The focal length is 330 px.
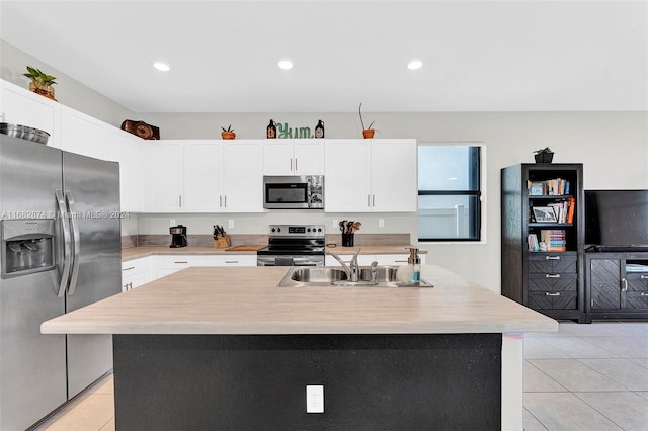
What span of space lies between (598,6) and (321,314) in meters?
2.71

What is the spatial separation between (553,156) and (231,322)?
452 centimetres

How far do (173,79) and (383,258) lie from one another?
9.28 feet

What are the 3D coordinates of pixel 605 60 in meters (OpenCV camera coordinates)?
(2.51, -1.39, 2.92)

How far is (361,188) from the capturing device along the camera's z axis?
392 centimetres

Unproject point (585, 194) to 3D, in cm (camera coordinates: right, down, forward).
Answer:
(320, -25, 401)

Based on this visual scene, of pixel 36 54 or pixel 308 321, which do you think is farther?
pixel 36 54

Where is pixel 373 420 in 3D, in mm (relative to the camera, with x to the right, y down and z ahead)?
(200, 837, 1336)

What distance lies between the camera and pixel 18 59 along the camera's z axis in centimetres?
263

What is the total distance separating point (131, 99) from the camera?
374 cm

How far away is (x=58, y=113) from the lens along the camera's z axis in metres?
2.53

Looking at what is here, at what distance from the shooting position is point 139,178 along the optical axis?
382cm

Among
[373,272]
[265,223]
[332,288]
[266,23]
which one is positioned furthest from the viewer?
[265,223]

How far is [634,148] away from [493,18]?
3.50 metres

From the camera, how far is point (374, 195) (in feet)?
12.9

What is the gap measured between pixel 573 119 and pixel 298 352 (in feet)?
15.8

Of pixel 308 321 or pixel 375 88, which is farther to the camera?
pixel 375 88

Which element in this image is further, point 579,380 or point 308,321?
point 579,380

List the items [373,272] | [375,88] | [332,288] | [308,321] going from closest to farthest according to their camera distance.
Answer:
[308,321]
[332,288]
[373,272]
[375,88]

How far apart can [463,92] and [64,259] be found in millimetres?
3895

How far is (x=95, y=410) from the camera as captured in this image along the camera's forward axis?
2150 millimetres

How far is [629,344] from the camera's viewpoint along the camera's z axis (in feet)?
10.6

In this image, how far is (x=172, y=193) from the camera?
394 cm
